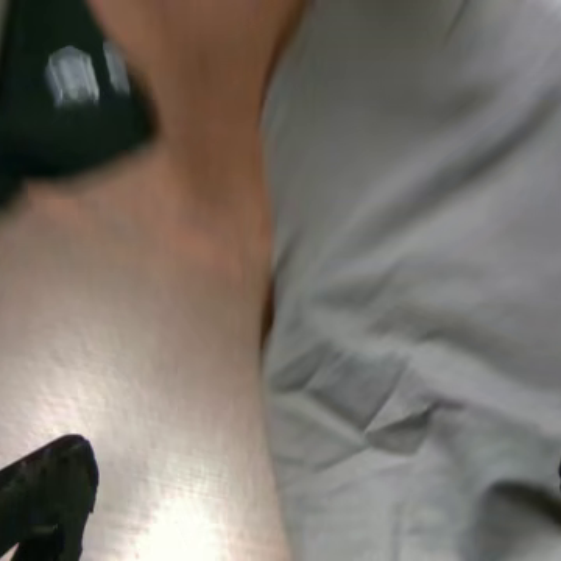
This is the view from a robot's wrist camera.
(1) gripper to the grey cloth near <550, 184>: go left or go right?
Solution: Compared with the jaws, the grey cloth near <550, 184> is off to the right.
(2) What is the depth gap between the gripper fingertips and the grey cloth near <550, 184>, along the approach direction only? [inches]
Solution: The approach-axis offset between the TCP and the grey cloth near <550, 184> is 8.5 in.
